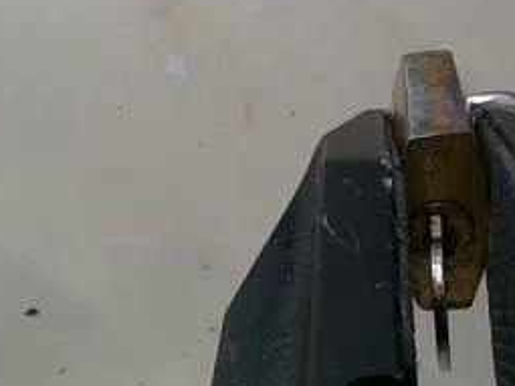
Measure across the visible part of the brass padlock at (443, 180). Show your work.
Actual size ≈ 3.4 cm
Edge pixels: (429, 51), (458, 308)
Apparent size = √((458 − 429)² + (308 − 51)²) = 259 px
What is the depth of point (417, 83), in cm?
10.3
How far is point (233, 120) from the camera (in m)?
0.17
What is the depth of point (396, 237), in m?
0.07
